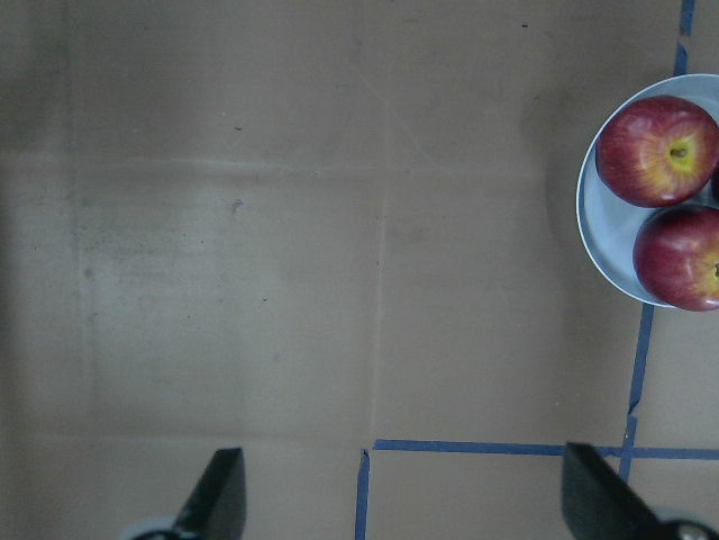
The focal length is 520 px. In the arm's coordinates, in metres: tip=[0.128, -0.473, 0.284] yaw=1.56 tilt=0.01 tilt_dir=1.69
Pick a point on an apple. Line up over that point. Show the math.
Apple: pixel (657, 149)
Where the gripper would land: (374, 300)
Gap right in the picture: about 0.194 m
Gap up in the picture: about 0.114 m
Picture right, in the arm's axes = (cos(yaw), sin(yaw)) = (cos(1.56), sin(1.56)) = (0.011, 1.000)
Picture up, in the arm's axes = (-sin(yaw), cos(yaw)) = (-1.000, 0.011)
Move = gap right * picture right + gap up * picture up = 0.194 * (0.011, 1.000) + 0.114 * (-1.000, 0.011) = (-0.112, 0.195) m
Goal = tip + move = (0.128, -0.473) + (-0.112, 0.195) = (0.016, -0.278) m
Length of the move = sqrt((-0.112)^2 + 0.195^2) = 0.225 m
Lined up before moving (within 0.02 m)? 0.225 >= 0.02, so no
